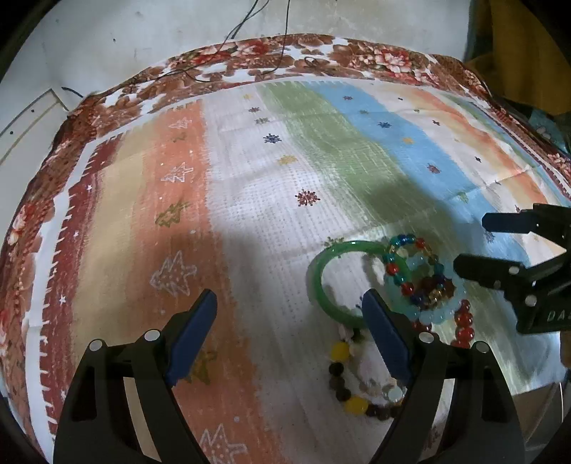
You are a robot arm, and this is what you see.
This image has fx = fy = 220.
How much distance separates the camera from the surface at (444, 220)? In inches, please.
7in
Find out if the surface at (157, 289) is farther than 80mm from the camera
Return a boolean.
True
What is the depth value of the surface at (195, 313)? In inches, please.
3in
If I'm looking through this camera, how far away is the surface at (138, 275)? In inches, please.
6in
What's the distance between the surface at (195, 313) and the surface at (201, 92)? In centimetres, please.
50cm
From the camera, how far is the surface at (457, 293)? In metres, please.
0.13m
